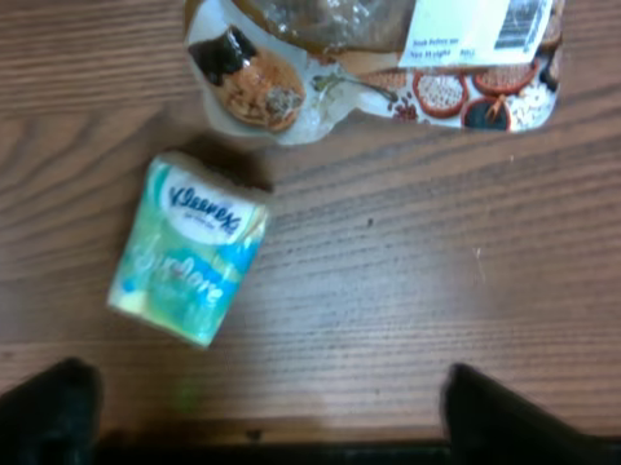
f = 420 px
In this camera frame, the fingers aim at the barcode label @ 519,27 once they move up.
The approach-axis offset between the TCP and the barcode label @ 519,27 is 3.2 in.
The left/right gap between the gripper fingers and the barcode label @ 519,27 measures 3.3 in to the right.
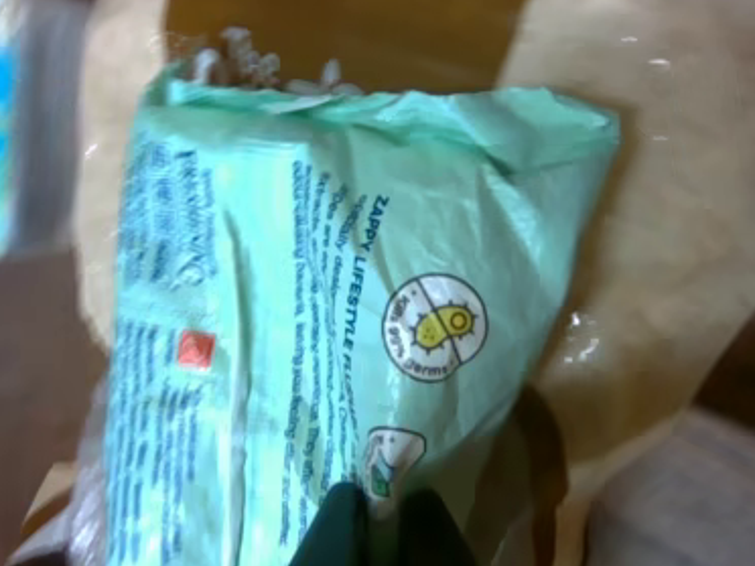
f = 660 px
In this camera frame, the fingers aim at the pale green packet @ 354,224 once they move up.
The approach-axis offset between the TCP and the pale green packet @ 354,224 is 0.5 in.
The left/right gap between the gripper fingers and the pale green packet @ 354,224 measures 0.3 in to the left.
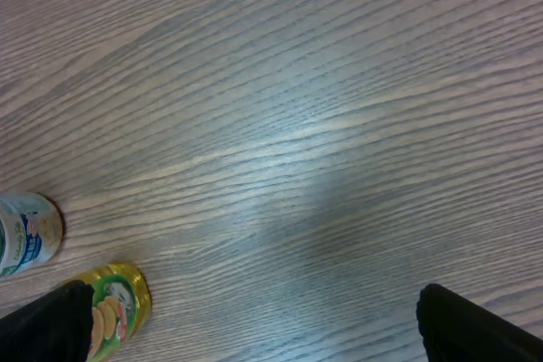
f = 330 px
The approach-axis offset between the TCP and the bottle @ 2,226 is 4.8 in.
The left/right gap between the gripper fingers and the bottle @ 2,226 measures 7.3 in to the left.
